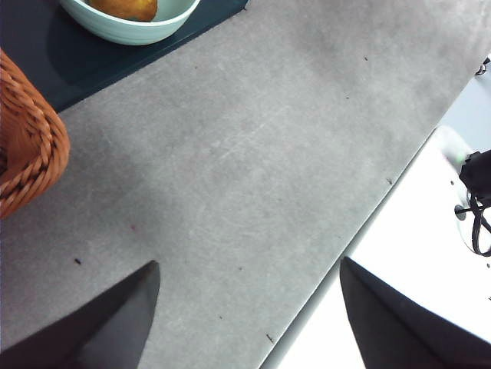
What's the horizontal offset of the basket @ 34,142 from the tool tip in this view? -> Left by 12.6 cm.
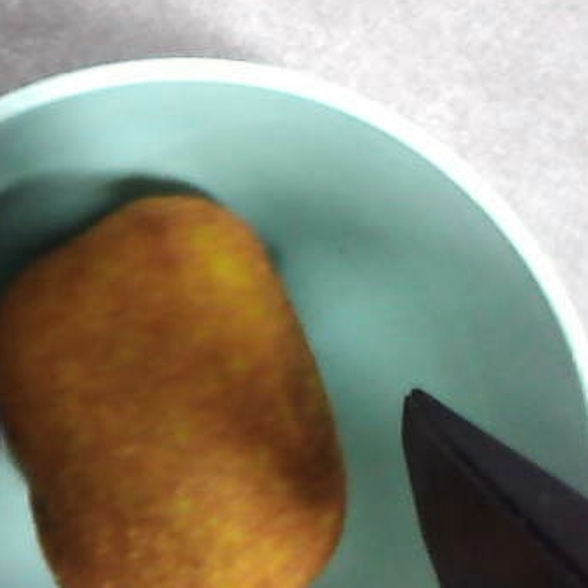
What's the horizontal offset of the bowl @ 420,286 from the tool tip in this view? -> Right by 3.7 cm.
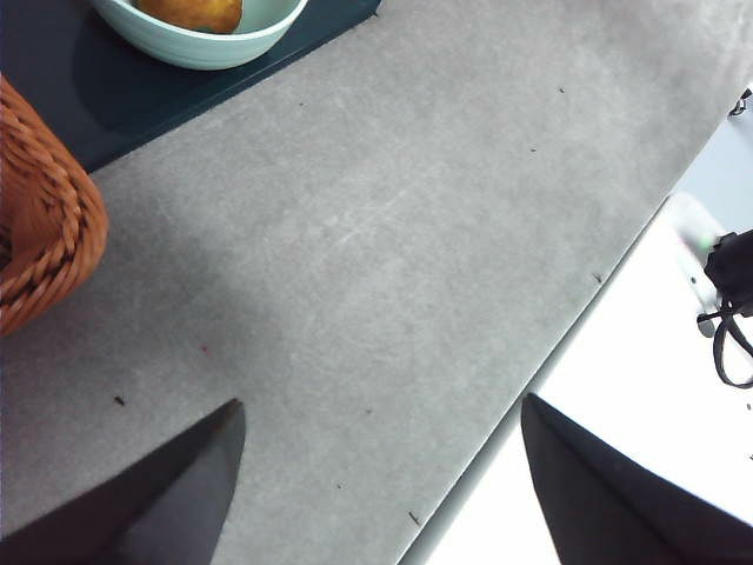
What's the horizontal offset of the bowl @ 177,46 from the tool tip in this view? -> Left by 10.2 cm.
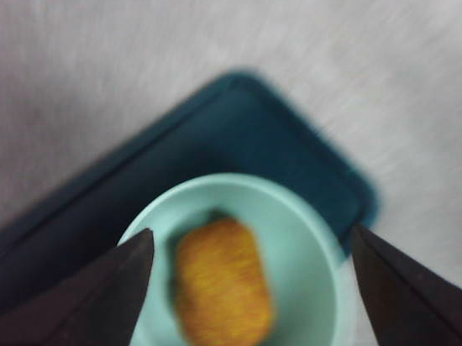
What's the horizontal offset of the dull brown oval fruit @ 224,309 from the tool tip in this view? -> Left by 1.7 cm.
